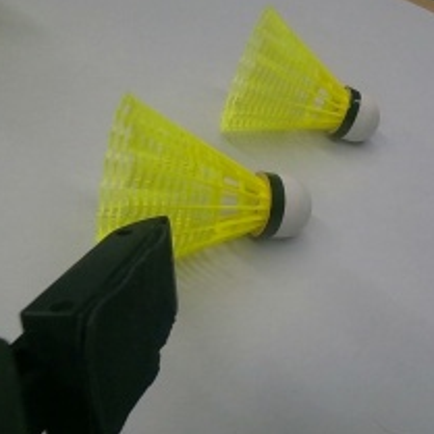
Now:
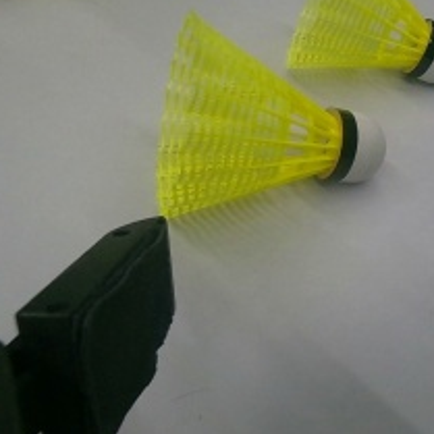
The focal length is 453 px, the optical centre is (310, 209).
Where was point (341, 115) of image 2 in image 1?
[269, 178]
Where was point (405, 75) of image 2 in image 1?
[330, 135]
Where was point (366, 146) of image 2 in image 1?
[293, 205]
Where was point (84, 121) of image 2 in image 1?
[21, 189]
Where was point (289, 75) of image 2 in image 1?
[223, 139]
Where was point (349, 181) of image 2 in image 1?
[280, 237]
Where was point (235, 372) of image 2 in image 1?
[176, 427]
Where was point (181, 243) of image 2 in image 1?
hidden
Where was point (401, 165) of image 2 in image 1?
[329, 218]
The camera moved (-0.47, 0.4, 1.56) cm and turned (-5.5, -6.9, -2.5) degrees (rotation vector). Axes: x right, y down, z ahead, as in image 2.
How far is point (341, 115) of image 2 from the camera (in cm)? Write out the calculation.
In image 1: (269, 178)
Lens distortion: small
Corrected for the turn = (269, 178) rotated by (5.5, 6.9, 2.5) degrees = (326, 133)
Parallax in y = 133 - 115 = 18 px
Pixels from centre = 133 - 209 = -76 px
Depth = (focal length * move down - pixels from centre * move ahead) / parallax = (453 * 0.4 - (-76) * 1.56) / 18 = (181.2 - (-118.56)) / 18 = 299.76 / 18 = 16.7 cm
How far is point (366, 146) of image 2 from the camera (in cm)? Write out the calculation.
In image 1: (293, 205)
Lens distortion: small
Corrected for the turn = (293, 205) rotated by (5.5, 6.9, 2.5) degrees = (349, 162)
Parallax in x = 349 - 366 = -17 px
Pixels from centre = 349 - 310 = 39 px
Depth = (focal length * move right - pixels from centre * move ahead) / parallax = (453 * (-0.47) - 39 * 1.56) / (-17) = (-212.91 - 60.84) / (-17) = -273.75 / (-17) = 16.1 cm
